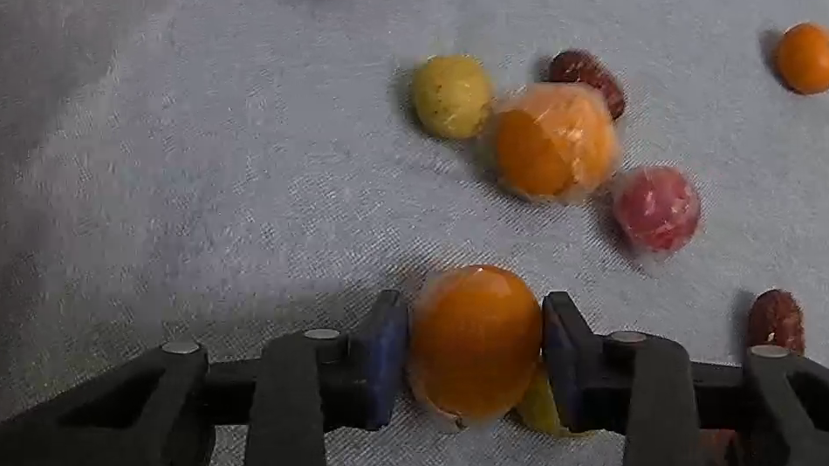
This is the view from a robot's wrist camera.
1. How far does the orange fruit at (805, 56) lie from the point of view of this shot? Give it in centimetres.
30.8
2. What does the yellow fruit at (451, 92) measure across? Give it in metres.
0.025
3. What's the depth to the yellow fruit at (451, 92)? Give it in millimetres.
205
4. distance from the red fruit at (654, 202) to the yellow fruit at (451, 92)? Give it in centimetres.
7.7
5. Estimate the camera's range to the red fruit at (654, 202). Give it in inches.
8.4
